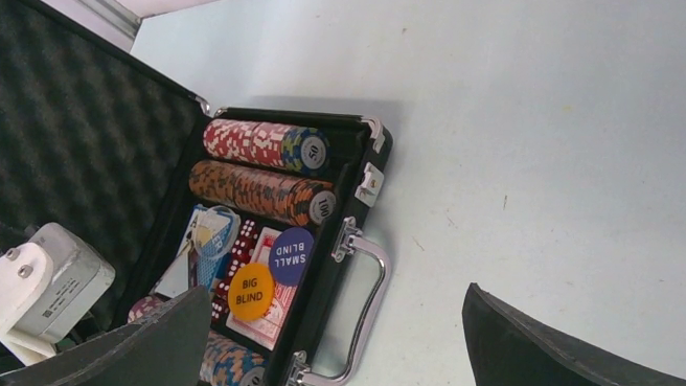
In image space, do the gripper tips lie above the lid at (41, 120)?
no
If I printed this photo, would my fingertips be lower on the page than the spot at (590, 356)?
no
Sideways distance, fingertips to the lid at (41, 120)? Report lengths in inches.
left 9.9
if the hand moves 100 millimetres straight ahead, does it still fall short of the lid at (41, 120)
yes
